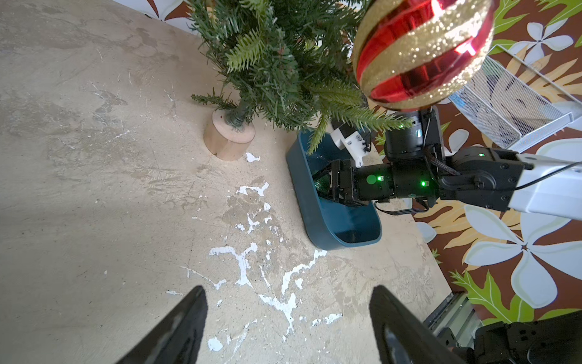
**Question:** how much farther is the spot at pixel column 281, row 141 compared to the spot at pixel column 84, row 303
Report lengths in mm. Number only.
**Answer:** 284

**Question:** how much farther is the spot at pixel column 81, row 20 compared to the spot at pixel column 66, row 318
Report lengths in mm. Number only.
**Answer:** 150

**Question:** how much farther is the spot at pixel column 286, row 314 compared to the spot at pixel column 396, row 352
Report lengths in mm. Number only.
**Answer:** 222

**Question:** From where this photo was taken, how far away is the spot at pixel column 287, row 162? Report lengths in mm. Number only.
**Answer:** 453

